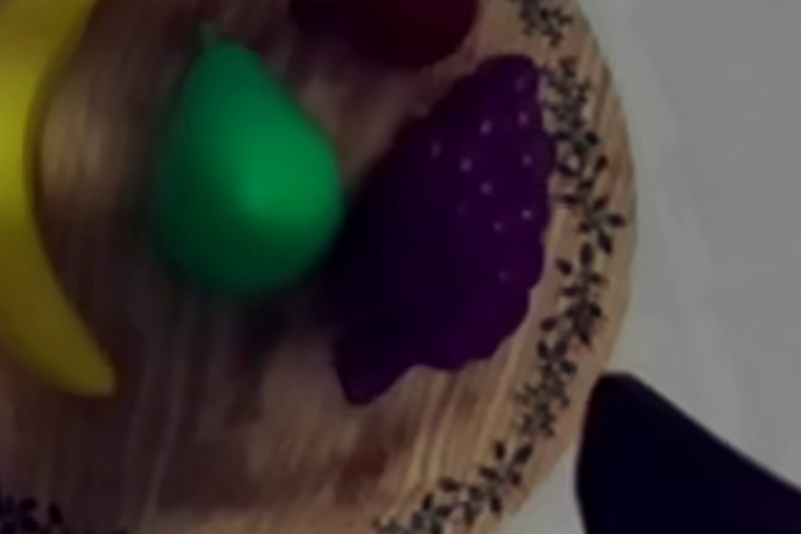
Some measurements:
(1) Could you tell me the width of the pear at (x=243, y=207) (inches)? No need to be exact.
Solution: 2 in
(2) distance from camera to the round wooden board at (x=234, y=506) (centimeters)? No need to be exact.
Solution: 31 cm
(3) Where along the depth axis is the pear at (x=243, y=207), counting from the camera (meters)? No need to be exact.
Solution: 0.27 m
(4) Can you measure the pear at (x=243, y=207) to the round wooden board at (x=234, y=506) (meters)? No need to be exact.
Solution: 0.11 m
